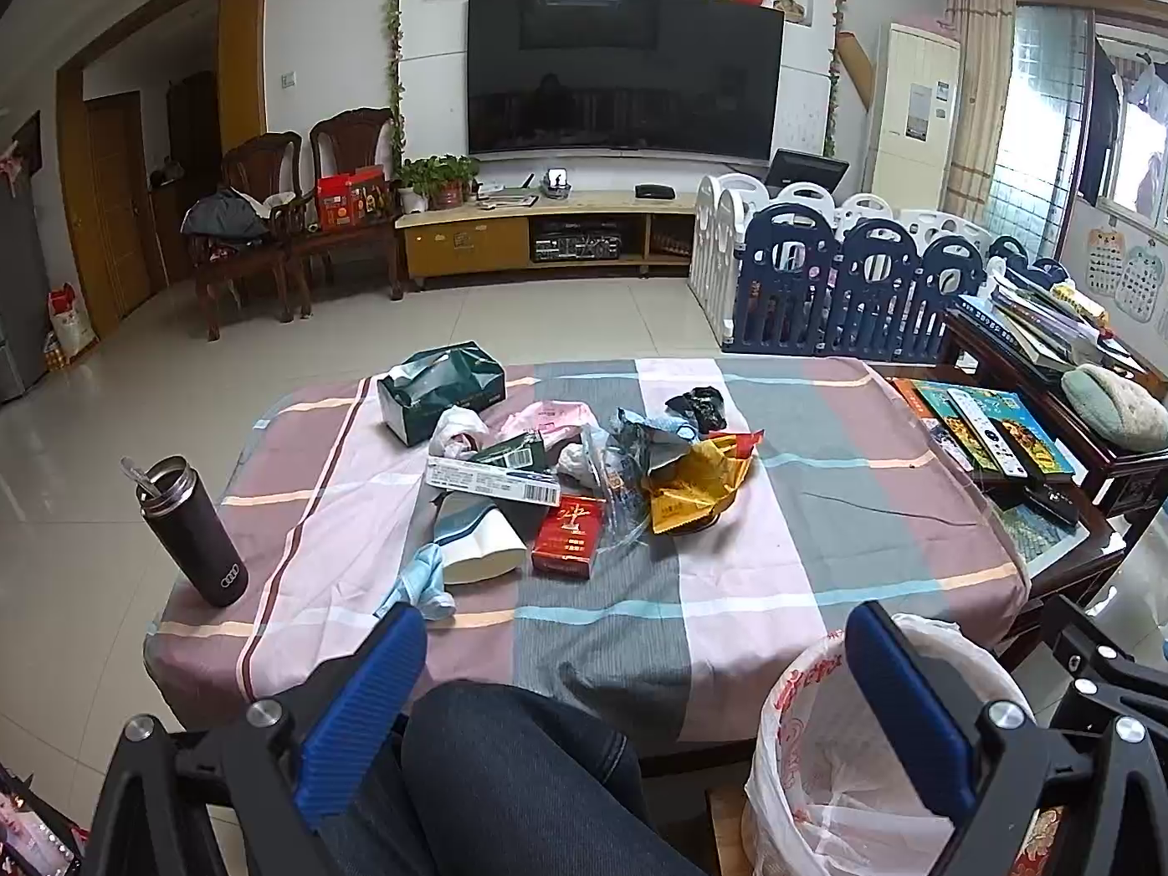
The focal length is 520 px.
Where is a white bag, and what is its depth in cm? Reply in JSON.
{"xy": [837, 829], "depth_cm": 43.2}
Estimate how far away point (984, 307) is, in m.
0.847
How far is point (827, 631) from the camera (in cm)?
43.3
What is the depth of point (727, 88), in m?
2.224
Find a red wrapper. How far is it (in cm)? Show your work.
Pixel: (568, 538)
Edge pixels: (540, 527), (597, 541)
Size in pixels = sqrt((597 - 540)^2 + (541 - 527)^2) = 59 px
Actual size ≈ 5.8 cm
Distance = focal length * actual size / size in pixels = 520 * 5.8 / 59 = 51.1 cm
